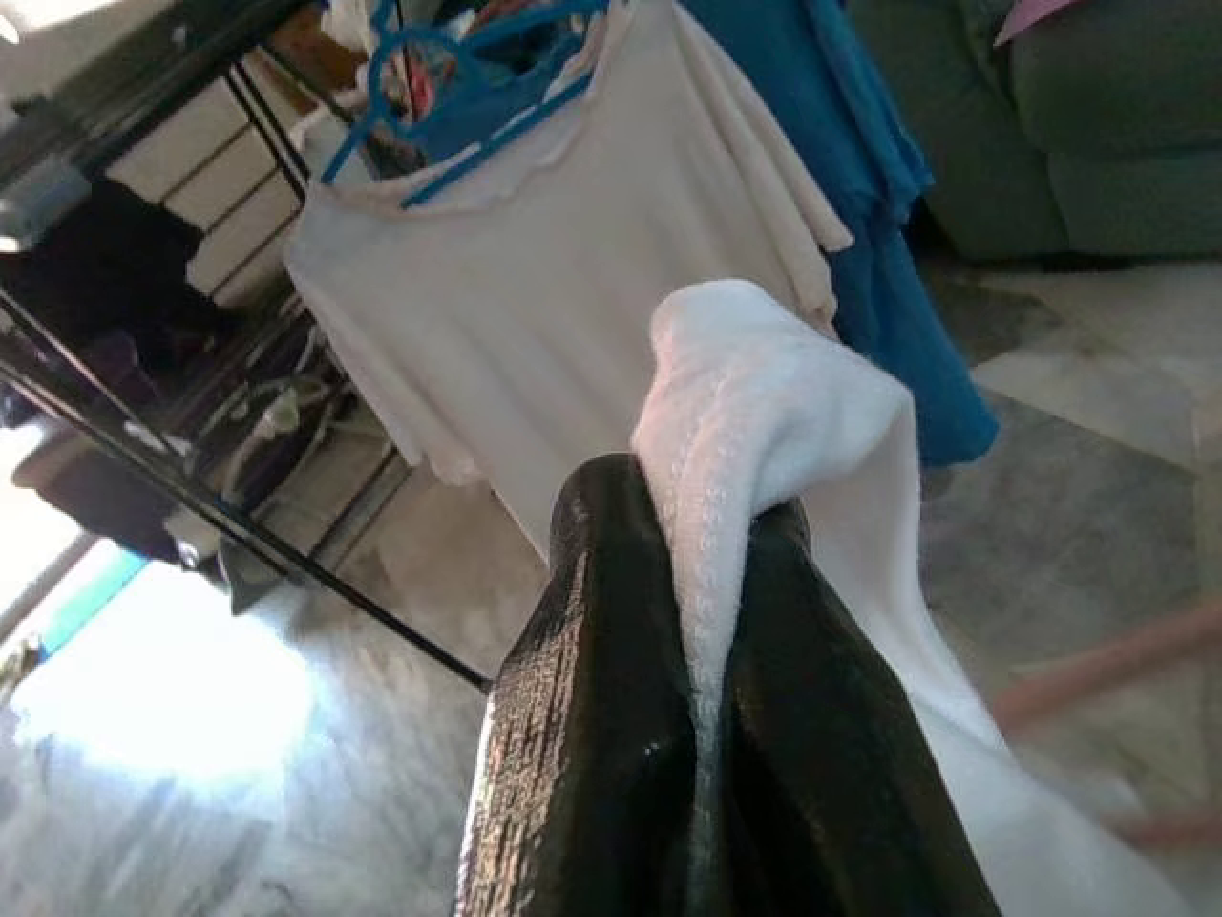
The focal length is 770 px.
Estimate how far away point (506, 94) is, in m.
0.593
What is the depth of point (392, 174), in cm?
63.8
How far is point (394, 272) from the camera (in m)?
0.652
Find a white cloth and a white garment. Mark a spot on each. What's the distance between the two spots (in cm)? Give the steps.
White cloth: pixel (766, 411), depth ~ 7.6 cm
White garment: pixel (485, 310), depth ~ 67.5 cm
Gap in the image plane ~ 18.0 cm
Depth gap = 67.5 - 7.6 = 59.9 cm
Distance = sqrt(gap in the image plane**2 + depth gap**2) = sqrt(18.0**2 + 59.9**2) = 62.5 cm
